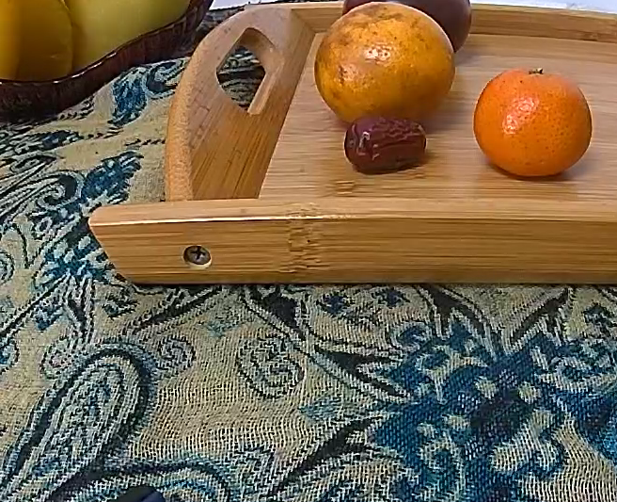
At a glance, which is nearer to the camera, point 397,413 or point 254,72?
point 397,413

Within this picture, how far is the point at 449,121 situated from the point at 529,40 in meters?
0.145

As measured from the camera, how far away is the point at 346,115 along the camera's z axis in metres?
0.265

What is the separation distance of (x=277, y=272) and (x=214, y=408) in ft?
0.159

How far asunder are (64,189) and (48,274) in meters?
0.055

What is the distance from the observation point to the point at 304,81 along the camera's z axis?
33.6 cm

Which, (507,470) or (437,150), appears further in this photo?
(437,150)

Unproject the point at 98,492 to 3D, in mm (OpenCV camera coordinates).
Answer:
(-51, 55, 155)

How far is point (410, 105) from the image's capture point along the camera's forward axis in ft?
0.843

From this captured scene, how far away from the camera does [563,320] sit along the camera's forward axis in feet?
0.619

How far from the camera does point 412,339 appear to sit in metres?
0.188

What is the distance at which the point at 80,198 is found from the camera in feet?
0.874

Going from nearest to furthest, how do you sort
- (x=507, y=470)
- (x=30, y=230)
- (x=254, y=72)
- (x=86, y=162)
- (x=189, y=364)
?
(x=507, y=470), (x=189, y=364), (x=30, y=230), (x=86, y=162), (x=254, y=72)

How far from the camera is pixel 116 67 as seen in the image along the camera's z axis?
373 millimetres

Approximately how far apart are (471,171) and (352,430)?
0.121 meters

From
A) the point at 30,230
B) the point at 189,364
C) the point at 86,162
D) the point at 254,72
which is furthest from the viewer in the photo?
the point at 254,72

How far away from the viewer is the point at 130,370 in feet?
0.609

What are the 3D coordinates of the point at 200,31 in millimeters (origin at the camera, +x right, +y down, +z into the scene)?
(-74, -148, 455)

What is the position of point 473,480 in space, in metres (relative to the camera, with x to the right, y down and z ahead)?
(0.036, 0.051, 0.148)

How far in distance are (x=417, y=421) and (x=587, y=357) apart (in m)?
0.052

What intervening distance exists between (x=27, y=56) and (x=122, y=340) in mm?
234

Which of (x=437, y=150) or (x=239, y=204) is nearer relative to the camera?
(x=239, y=204)

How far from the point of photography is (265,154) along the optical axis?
26.4 centimetres
